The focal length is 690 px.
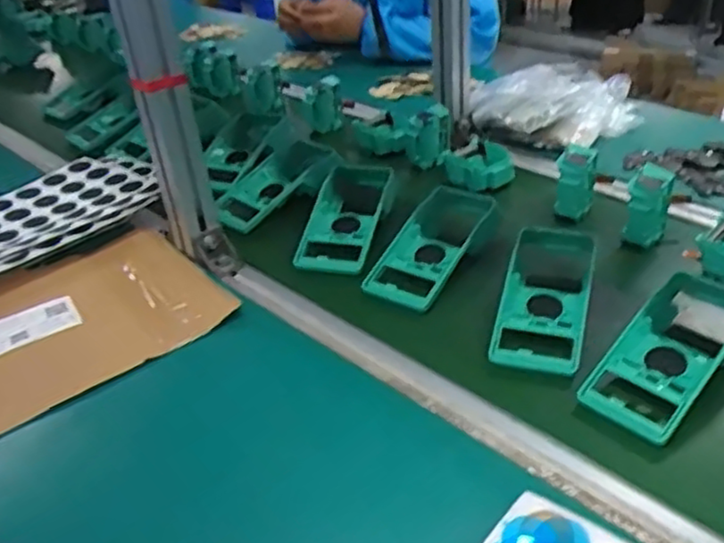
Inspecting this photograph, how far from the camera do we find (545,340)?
2.057 ft

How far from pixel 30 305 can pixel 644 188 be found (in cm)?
68.8

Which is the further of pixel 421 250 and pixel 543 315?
pixel 421 250

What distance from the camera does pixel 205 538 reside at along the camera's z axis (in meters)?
0.763

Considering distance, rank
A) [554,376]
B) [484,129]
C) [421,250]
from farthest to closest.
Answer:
[484,129] > [421,250] > [554,376]

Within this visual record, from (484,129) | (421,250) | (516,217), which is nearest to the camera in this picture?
(421,250)

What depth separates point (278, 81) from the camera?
4.207 ft

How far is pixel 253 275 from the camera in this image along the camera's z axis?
2.623ft

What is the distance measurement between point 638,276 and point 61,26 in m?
1.648

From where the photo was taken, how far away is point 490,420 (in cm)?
57.3

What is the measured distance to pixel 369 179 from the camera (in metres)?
0.933

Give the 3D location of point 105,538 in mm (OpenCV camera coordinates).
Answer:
(-256, 269, 713)

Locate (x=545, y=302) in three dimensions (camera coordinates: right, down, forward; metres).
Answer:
(0.180, 0.030, 0.668)

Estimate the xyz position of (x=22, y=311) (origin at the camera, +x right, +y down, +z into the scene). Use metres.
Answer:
(-0.364, 0.043, 0.771)

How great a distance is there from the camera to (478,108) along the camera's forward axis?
3.572ft

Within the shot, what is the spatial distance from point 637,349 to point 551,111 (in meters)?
0.496

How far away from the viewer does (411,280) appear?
74.4cm

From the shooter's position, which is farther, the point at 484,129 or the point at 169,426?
the point at 484,129

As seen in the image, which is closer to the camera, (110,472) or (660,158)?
(110,472)

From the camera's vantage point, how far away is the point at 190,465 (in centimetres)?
74.2

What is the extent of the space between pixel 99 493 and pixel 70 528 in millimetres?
41

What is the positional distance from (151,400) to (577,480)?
1.344ft

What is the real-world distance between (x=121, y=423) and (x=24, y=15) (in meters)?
1.770
